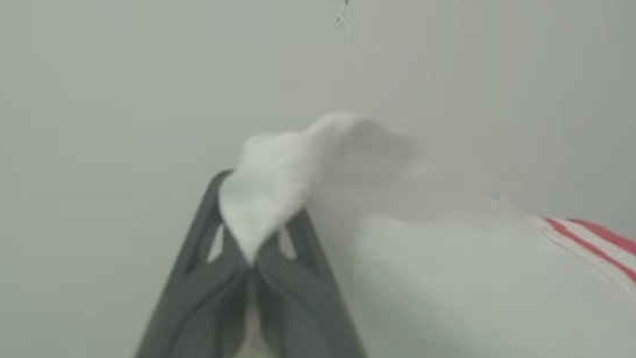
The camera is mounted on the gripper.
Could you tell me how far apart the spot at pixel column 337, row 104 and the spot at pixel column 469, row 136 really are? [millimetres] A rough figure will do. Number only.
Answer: 119
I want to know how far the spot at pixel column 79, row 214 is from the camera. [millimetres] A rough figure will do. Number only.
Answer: 464
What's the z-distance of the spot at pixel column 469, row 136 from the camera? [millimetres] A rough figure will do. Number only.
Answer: 494
